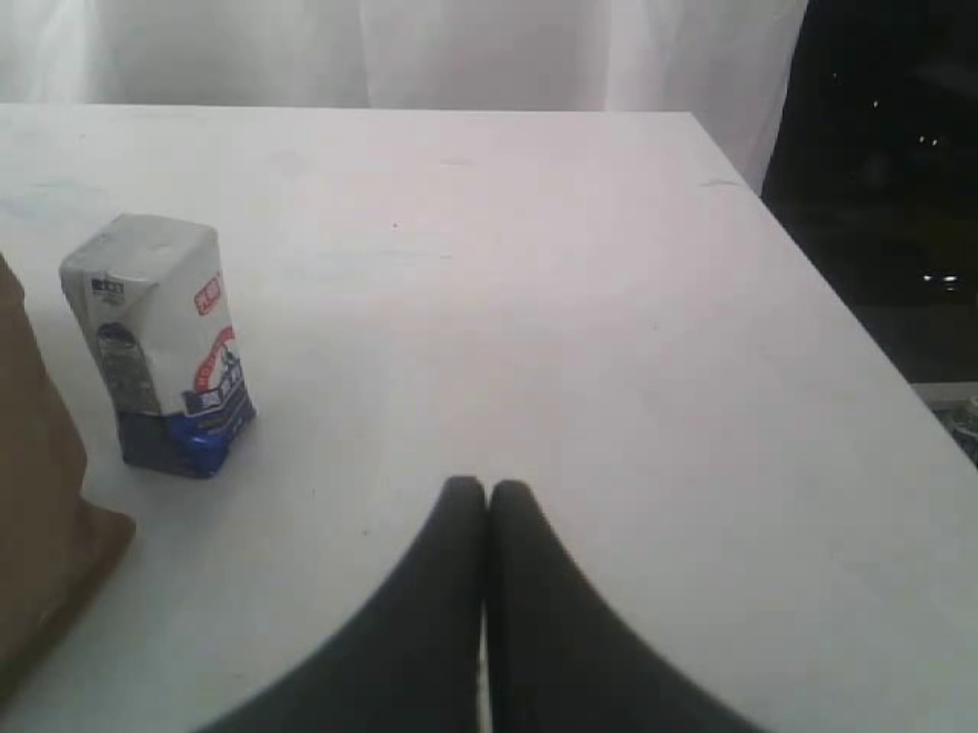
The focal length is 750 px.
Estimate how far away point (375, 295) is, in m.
0.47
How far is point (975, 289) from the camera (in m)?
1.96
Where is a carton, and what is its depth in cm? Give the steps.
Position in the image: (161, 344)
Edges: (129, 215), (185, 476)
Size in the image = sqrt((185 - 129)^2 + (476 - 215)^2) = 267 px
Physical size: about 11.6 cm
Depth = focal length * physical size / size in the image = 750 * 11.6 / 267 = 32.6 cm
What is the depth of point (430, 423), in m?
0.37
